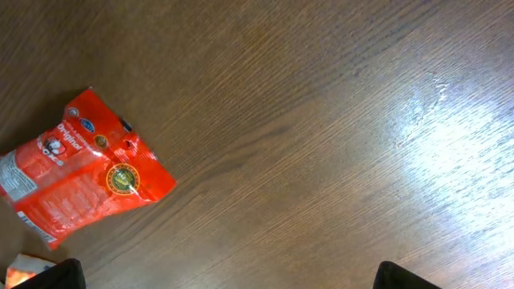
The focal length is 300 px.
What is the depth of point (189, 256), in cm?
32.5
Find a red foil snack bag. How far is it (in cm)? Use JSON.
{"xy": [77, 167], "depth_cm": 25.3}
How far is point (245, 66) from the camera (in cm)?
24.4
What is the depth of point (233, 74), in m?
0.247
